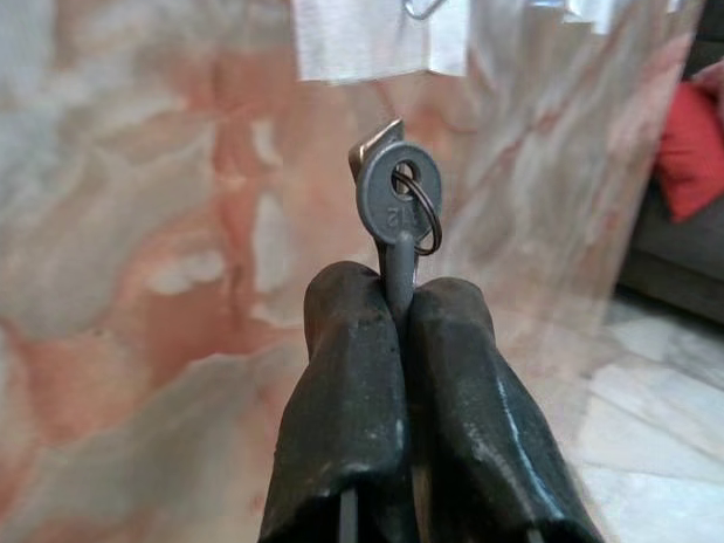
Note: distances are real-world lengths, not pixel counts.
What is the distance between the spot at pixel (x=625, y=86) and the spot at pixel (x=223, y=142), measured point to point? Round it. Reply in plain English.
Answer:
Somewhere around 18 in.
What is the distance between the spot at pixel (x=16, y=66) and the spot at pixel (x=352, y=300), measured point to point? Round it. Reply in plain English.
Answer:
Somewhere around 3 in.
What is the distance between the spot at pixel (x=40, y=96) and the spot at pixel (x=248, y=478), measured point to point? Round it. Reply in plain English.
Answer:
Somewhere around 6 in.
